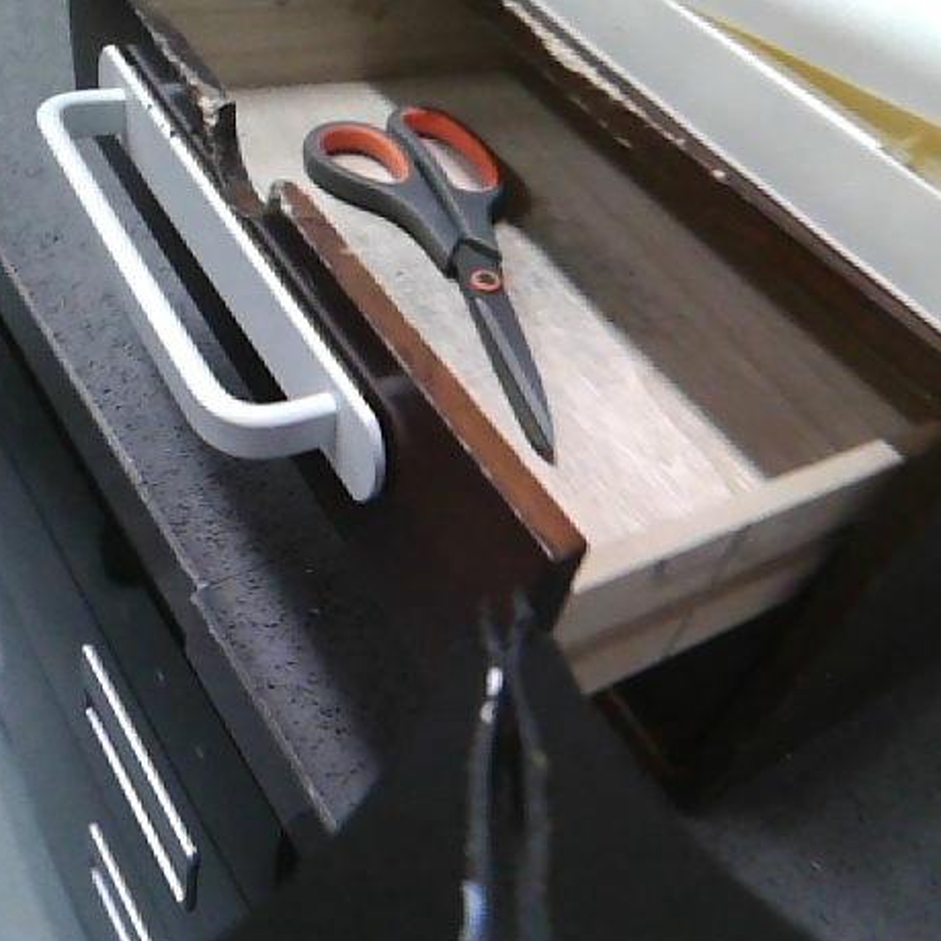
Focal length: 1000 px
Input: Which is the closer of the two, the scissors @ [437, 208] or the white handle @ [326, 417]? Answer in a sentence.
Output: The white handle is nearer the lens.
Input: will need to grip the white handle @ [326, 417], how wide is it
Round it. Answer in a sentence.
Output: I'd estimate 0.04 metres.
